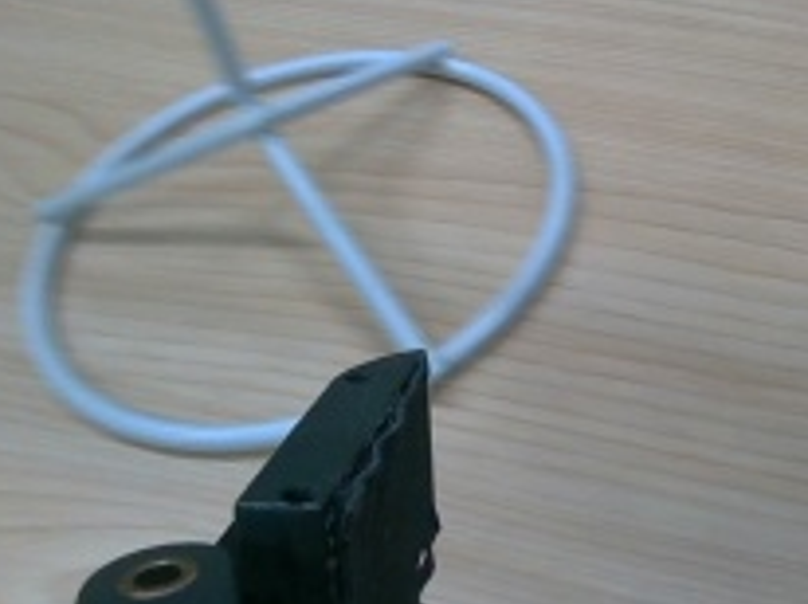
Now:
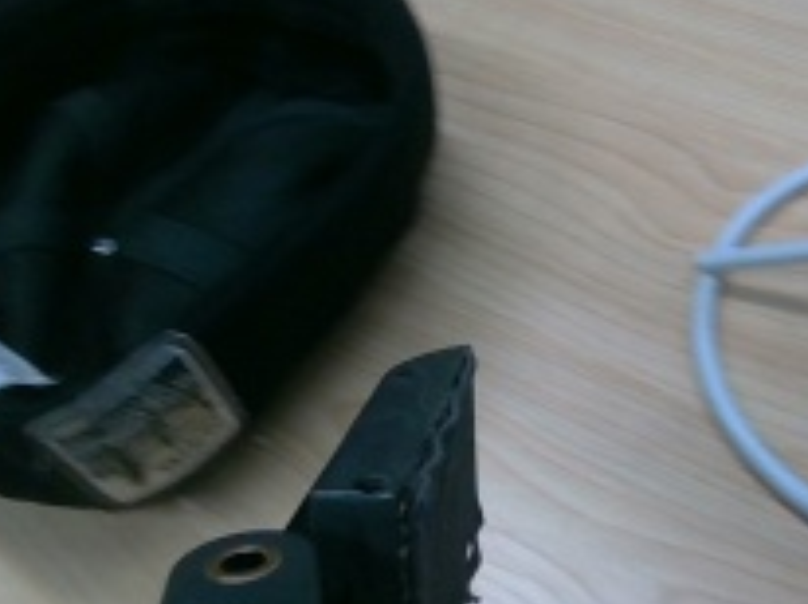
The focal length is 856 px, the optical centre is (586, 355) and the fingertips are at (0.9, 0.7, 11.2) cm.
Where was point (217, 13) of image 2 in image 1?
out of view
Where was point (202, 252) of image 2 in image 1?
out of view
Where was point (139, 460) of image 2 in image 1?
out of view
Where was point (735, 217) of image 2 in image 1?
[92, 164]
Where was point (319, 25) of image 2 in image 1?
out of view
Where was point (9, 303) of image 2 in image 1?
out of view
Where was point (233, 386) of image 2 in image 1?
out of view
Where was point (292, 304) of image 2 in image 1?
out of view
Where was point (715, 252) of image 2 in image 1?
[55, 200]
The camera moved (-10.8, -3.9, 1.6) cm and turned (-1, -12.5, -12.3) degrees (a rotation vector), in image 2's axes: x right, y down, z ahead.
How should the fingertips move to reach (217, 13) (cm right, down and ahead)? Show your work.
Match in image 1: out of view, so can't triangulate
Estimated depth ~ 27.9 cm
Right of the camera ~ -12.1 cm
Down from the camera ~ -11.3 cm
From the fingertips = (right, down, depth) - fingertips = (-12.1, -11.3, 27.9) - (0.9, 0.7, 11.2) = (-13.0, -12.0, 16.7) cm
If I closed now, would that point be between the fingertips? no
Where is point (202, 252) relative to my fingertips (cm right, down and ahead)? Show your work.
Match in image 1: out of view, so can't triangulate
Estimated depth ~ 22.7 cm
Right of the camera = (x - centre x) * depth / focal length = (202 - 586) * 22.7 / 856 = -10.2 cm
Down from the camera = (y - centre y) * depth / focal length = (252 - 355) * 22.7 / 856 = -2.7 cm
From the fingertips = (right, down, depth) - fingertips = (-10.2, -2.7, 22.7) - (0.9, 0.7, 11.2) = (-11.1, -3.4, 11.5) cm
If I closed now, would that point be between the fingertips? no
